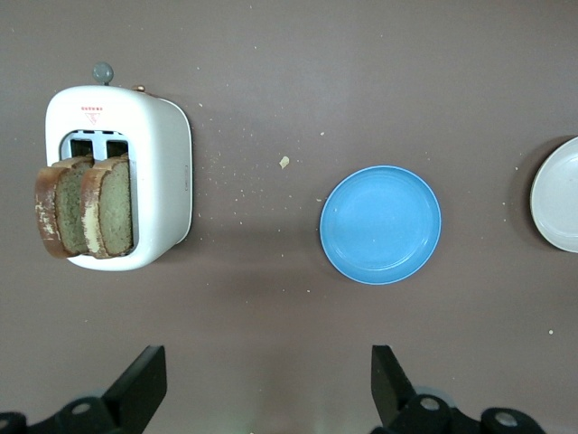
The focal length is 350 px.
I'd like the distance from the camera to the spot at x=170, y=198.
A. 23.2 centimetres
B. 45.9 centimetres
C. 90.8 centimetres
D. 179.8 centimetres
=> B. 45.9 centimetres
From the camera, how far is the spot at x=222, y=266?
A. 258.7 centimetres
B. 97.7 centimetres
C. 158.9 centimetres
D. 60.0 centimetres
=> D. 60.0 centimetres
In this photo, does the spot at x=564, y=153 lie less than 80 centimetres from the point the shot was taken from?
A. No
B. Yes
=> B. Yes
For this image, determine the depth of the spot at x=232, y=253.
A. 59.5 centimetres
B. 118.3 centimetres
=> A. 59.5 centimetres
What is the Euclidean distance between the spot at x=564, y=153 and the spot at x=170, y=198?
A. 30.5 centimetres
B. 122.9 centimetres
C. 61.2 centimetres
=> C. 61.2 centimetres
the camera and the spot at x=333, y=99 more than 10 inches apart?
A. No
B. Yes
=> B. Yes
